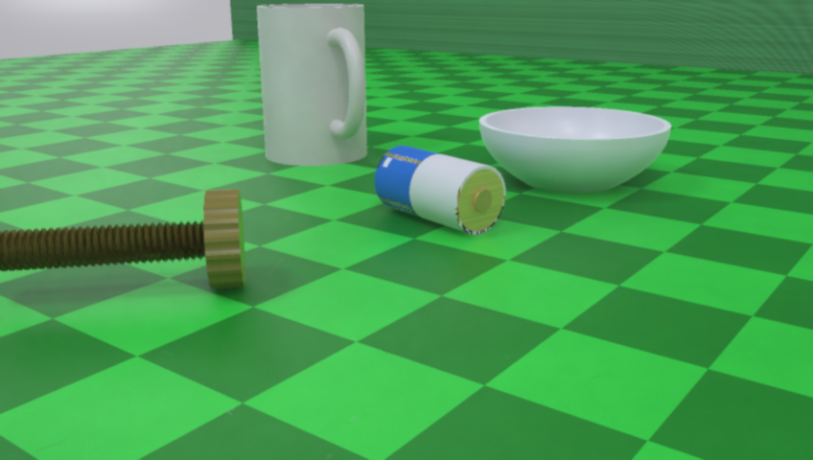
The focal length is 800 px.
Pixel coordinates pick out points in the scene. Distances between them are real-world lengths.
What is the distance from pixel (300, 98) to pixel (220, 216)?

22.2 centimetres

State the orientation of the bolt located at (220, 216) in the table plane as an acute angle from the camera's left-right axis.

9°

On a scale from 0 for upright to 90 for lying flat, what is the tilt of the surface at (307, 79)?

0°

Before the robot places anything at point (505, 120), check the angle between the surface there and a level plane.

80°

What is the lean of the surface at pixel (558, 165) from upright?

31°

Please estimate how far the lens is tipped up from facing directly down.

72°

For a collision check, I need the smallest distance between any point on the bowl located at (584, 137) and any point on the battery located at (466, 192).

4.3 centimetres

